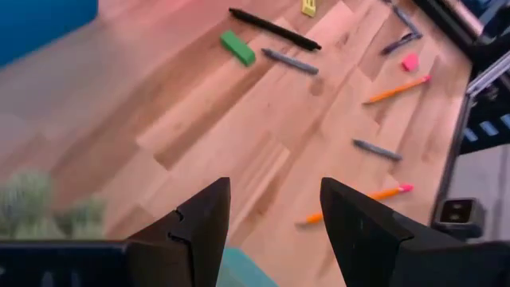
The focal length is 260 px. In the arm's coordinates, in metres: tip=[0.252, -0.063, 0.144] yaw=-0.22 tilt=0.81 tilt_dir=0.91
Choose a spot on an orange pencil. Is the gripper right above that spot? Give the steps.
Orange pencil: at (388, 94)
Where the gripper would land: (200, 220)
Gap right in the image ≈ 0.288 m
Gap up in the image ≈ 0.204 m
Image right, in the arm's axes = (cos(yaw), sin(yaw)) = (cos(-0.22), sin(-0.22)) = (0.976, -0.218)
Image up, in the arm's axes = (-sin(yaw), cos(yaw)) = (0.218, 0.976)
Move = gap right · image right + gap up · image up = 0.288 · (0.976, -0.218) + 0.204 · (0.218, 0.976) = (0.326, 0.136) m
Target = tip + move = (0.252, -0.063) + (0.326, 0.136) = (0.578, 0.073) m
Length of the move = √(0.326² + 0.136²) = 0.353 m
Lined up (within 0.02 m)? 0.353 ≥ 0.02, so no
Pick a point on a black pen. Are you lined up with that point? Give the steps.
Black pen: at (304, 42)
Where the gripper would land: (200, 220)
Gap right in the image ≈ 0.130 m
Gap up in the image ≈ 0.252 m
Image right, in the arm's axes = (cos(yaw), sin(yaw)) = (cos(-0.22), sin(-0.22)) = (0.976, -0.218)
Image up, in the arm's axes = (-sin(yaw), cos(yaw)) = (0.218, 0.976)
Move = gap right · image right + gap up · image up = 0.130 · (0.976, -0.218) + 0.252 · (0.218, 0.976) = (0.182, 0.218) m
Target = tip + move = (0.252, -0.063) + (0.182, 0.218) = (0.434, 0.155) m
Length of the move = √(0.182² + 0.218²) = 0.284 m
Lined up (within 0.02 m)? 0.284 ≥ 0.02, so no
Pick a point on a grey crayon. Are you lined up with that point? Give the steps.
Grey crayon: at (269, 53)
Where the gripper would land: (200, 220)
Gap right in the image ≈ 0.076 m
Gap up in the image ≈ 0.217 m
Image right, in the arm's axes = (cos(yaw), sin(yaw)) = (cos(-0.22), sin(-0.22)) = (0.976, -0.218)
Image up, in the arm's axes = (-sin(yaw), cos(yaw)) = (0.218, 0.976)
Move = gap right · image right + gap up · image up = 0.076 · (0.976, -0.218) + 0.217 · (0.218, 0.976) = (0.121, 0.195) m
Target = tip + move = (0.252, -0.063) + (0.121, 0.195) = (0.373, 0.132) m
Length of the move = √(0.121² + 0.195²) = 0.229 m
Lined up (within 0.02 m)? 0.229 ≥ 0.02, so no
